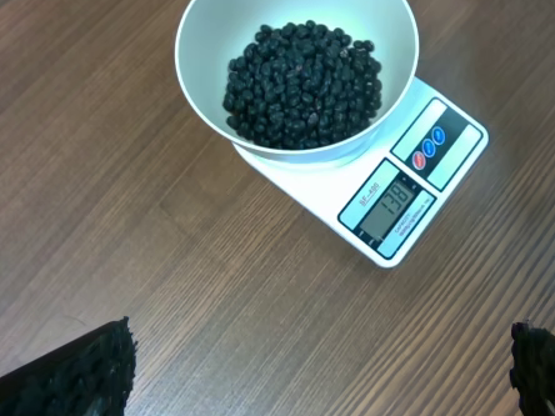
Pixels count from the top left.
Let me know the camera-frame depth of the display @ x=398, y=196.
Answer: 34 centimeters.
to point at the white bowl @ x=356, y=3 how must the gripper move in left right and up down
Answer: Right 2 centimeters / up 7 centimeters.
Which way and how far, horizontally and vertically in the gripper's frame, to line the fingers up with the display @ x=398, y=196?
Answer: Right 5 centimeters / down 7 centimeters.
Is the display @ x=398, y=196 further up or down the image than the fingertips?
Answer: Up.
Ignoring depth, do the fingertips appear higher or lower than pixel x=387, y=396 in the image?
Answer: Higher.
